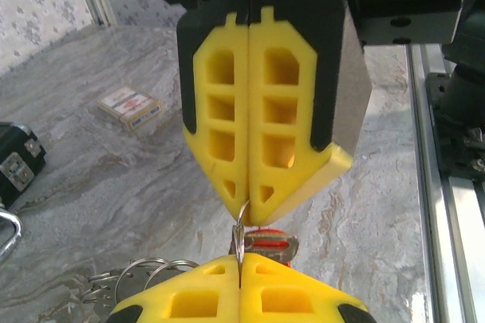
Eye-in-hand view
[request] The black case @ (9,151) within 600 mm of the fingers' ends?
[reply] yes
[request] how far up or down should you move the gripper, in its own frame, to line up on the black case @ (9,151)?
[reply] down 71 mm
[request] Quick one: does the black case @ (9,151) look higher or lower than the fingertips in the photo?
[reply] higher
